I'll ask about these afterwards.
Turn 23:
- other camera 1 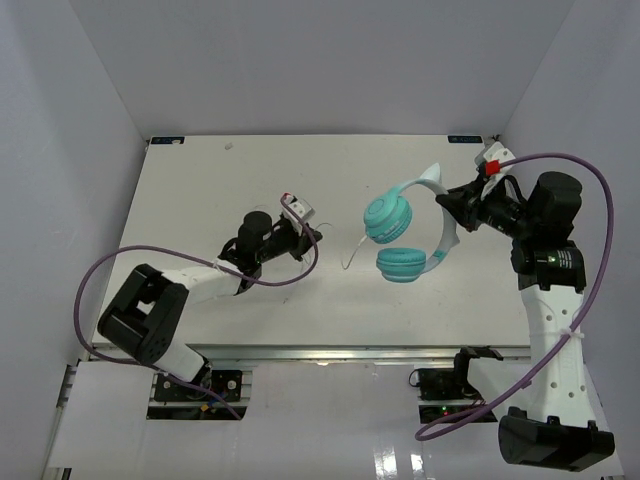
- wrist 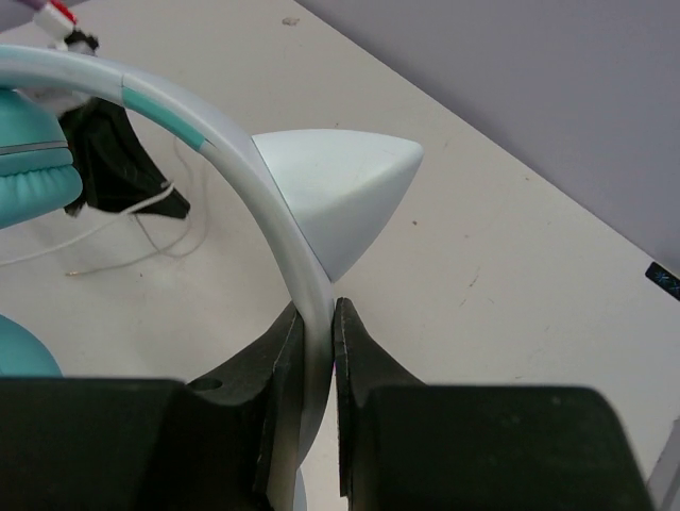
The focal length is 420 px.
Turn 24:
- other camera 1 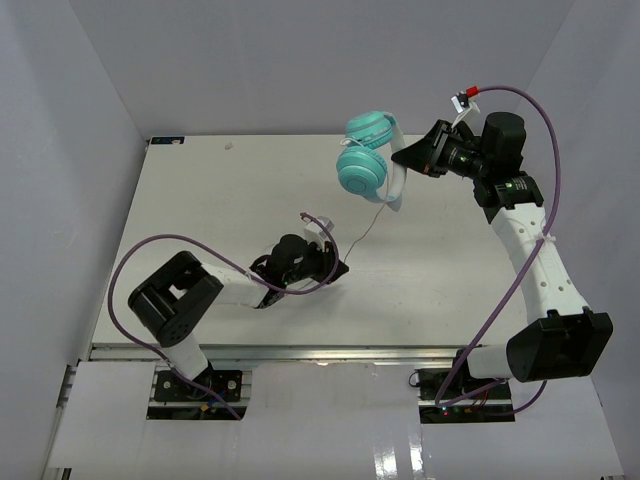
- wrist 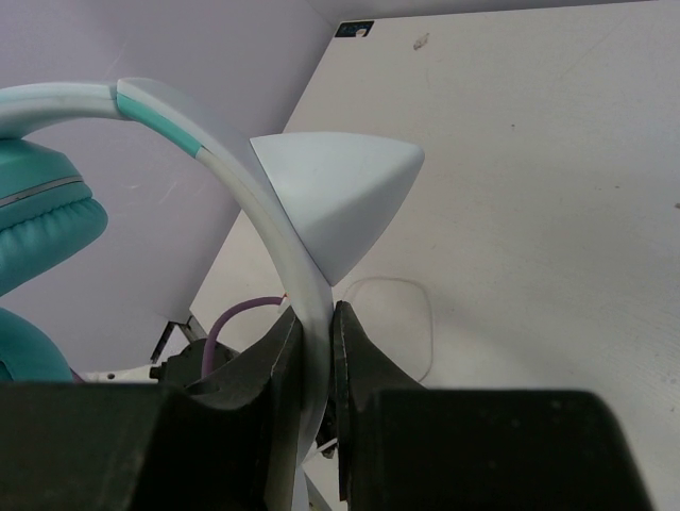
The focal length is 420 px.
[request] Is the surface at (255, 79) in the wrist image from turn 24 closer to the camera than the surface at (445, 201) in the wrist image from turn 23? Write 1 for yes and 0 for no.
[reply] 0
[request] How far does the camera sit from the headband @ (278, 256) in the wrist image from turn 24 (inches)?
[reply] 4.3
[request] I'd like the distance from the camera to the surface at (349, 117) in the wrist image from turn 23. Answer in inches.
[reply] 26.1
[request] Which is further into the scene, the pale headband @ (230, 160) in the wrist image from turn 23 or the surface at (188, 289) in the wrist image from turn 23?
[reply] surface at (188, 289) in the wrist image from turn 23
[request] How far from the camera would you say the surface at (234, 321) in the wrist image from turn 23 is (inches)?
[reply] 19.2
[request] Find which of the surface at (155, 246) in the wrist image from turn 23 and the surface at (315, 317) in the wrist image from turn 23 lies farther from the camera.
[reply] surface at (155, 246) in the wrist image from turn 23
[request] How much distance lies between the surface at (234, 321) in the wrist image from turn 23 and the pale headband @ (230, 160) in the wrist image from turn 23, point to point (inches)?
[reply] 15.9
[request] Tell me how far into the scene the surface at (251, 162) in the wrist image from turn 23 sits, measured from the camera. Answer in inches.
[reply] 4.3
